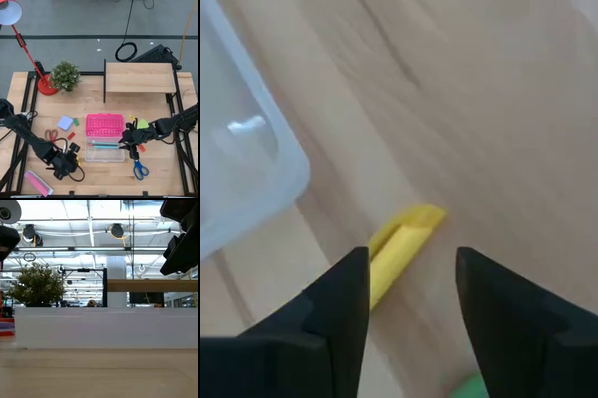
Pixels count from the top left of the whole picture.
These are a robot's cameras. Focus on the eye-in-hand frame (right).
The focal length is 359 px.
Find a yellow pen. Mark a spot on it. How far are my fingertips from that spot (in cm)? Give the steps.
Where the fingertips would meet: at (415, 264), depth: about 11.0 cm
Yellow pen: at (400, 249), depth: about 13.6 cm
Forward = object depth - fingertip depth = 13.6 - 11.0 = 2.6 cm
Right of the fingertips: about -0.3 cm
Down from the fingertips: about -0.1 cm
Distance = sqrt(forward^2 + right^2 + down^2) = sqrt(2.6^2 + (-0.3)^2 + (-0.1)^2) = 2.6 cm
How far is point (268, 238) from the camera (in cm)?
15.5
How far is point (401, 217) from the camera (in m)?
0.144
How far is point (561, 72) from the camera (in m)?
0.141
